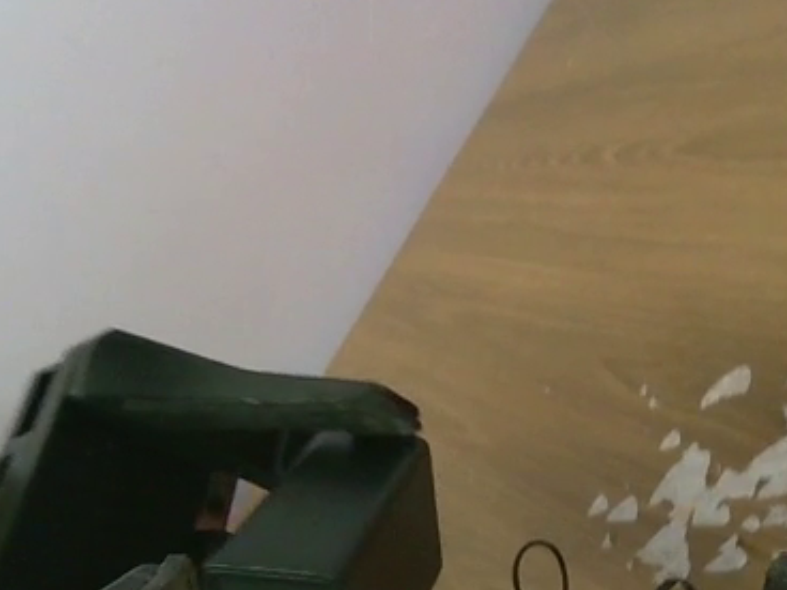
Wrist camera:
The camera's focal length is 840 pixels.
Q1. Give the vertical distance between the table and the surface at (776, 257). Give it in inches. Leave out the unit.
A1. 0.0

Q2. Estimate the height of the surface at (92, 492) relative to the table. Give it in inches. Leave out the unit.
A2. 9.0

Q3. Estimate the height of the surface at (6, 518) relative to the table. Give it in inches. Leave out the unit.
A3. 9.5

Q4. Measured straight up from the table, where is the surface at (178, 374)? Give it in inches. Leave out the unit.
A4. 9.0

